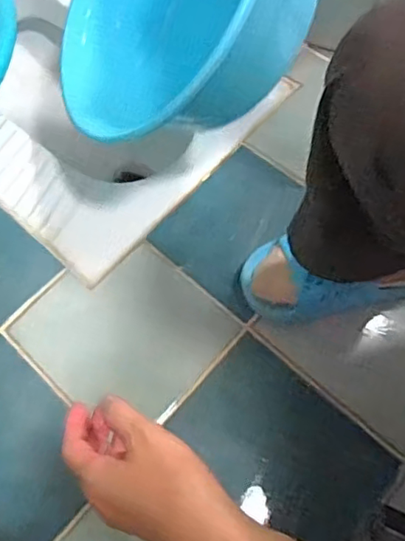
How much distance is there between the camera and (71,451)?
375 millimetres

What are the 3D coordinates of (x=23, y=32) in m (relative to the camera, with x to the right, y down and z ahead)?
(-0.320, -0.429, 0.924)

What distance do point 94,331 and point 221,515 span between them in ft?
1.16

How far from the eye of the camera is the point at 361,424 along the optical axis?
650 mm

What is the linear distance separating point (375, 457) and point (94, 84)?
49.5cm

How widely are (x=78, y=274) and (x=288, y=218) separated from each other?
10.57 inches

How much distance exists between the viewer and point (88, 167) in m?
0.91

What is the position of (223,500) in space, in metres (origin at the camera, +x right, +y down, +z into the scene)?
(0.007, 0.121, 0.330)

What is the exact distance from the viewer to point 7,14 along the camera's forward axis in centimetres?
60.7

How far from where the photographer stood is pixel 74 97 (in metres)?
0.62

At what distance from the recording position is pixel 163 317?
66.4 cm

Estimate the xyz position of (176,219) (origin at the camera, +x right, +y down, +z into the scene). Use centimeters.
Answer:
(-3.7, -6.7, 71.4)

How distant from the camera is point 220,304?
67.7cm

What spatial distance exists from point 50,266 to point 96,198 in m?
0.11

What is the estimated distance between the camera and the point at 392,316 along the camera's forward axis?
703mm

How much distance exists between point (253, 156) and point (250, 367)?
0.914ft

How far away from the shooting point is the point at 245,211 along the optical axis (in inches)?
28.67
